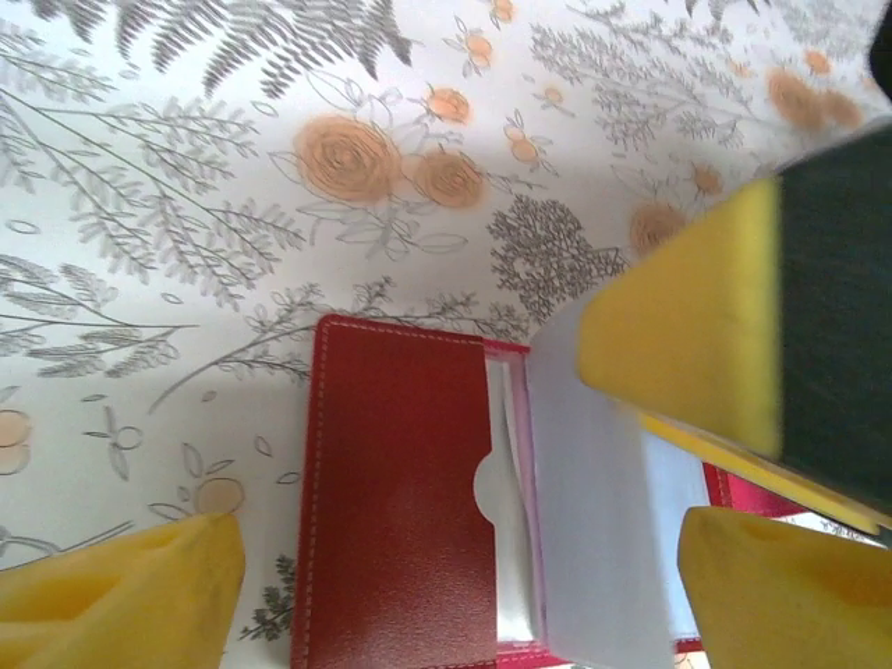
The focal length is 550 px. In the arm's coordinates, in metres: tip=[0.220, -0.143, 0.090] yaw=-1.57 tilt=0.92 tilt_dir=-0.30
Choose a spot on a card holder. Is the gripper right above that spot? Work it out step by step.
Card holder: at (397, 489)
Going straight down, the gripper lands at: (375, 548)
Offset right in the picture ≈ 0.006 m
Offset up in the picture ≈ 0.016 m
Picture right, in the arm's axes = (cos(yaw), sin(yaw)) = (cos(-1.57), sin(-1.57)) = (0.001, -1.000)
Picture up, in the arm's axes = (-sin(yaw), cos(yaw)) = (1.000, 0.001)
Move = offset right × picture right + offset up × picture up = 0.006 × (0.001, -1.000) + 0.016 × (1.000, 0.001) = (0.016, -0.006) m
Goal = tip + move = (0.220, -0.143) + (0.016, -0.006) = (0.236, -0.149) m
Length of the move = √(0.016² + (-0.006)²) = 0.017 m
Lined up (within 0.02 m)? 0.017 < 0.02, so yes
